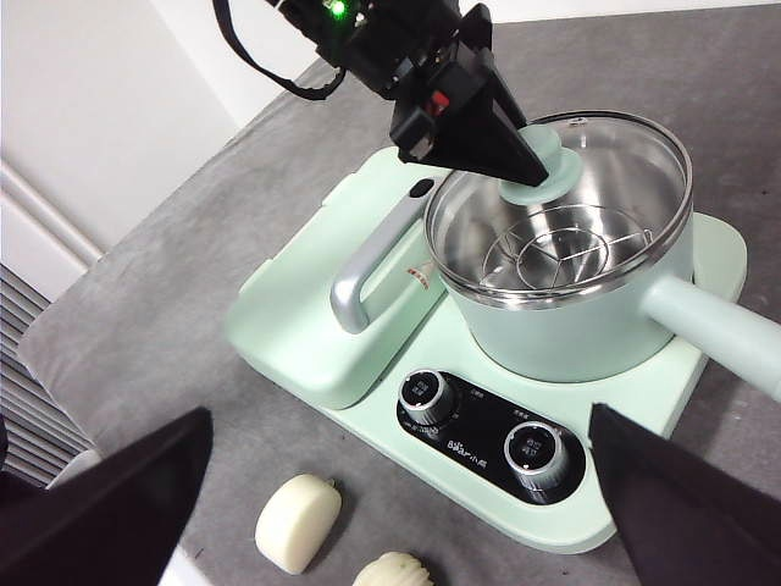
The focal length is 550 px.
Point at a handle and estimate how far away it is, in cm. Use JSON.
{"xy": [736, 336], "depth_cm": 25.9}
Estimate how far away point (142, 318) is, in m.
0.699
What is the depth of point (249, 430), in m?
0.504
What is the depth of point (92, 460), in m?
0.569
